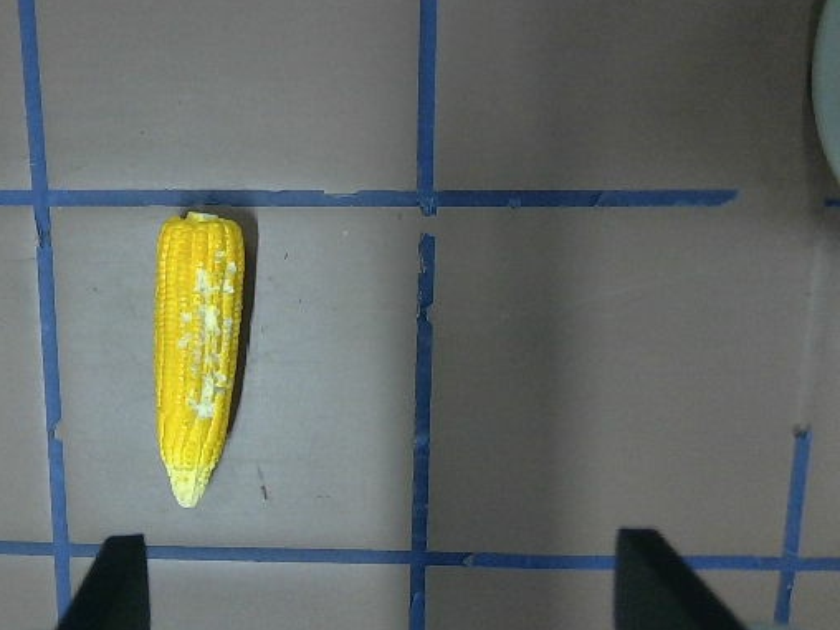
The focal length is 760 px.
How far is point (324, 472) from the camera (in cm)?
50.2
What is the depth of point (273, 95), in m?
0.459
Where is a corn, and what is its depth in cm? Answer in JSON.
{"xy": [202, 247], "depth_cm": 43.7}
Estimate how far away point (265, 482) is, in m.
0.505
